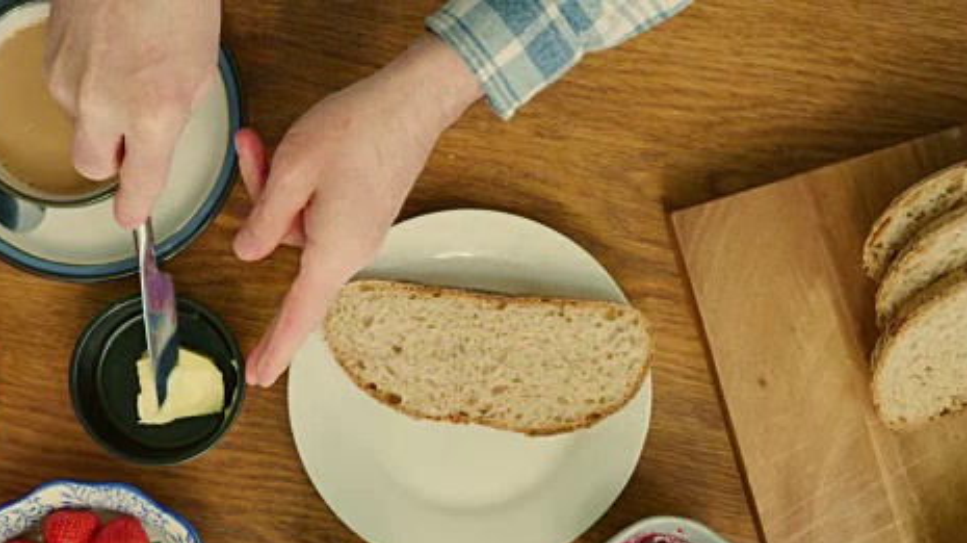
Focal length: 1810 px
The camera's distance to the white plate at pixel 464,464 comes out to 98 cm.
